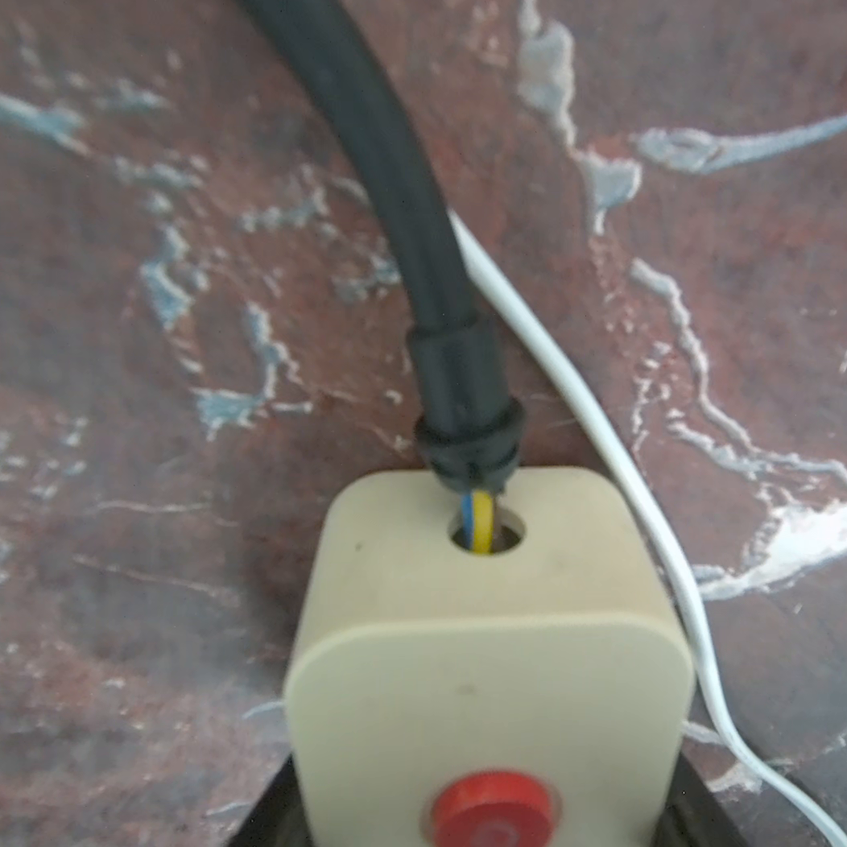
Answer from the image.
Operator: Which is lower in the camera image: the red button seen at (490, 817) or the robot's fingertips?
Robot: The red button seen at (490, 817).
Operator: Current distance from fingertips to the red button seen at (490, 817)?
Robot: 30 mm.
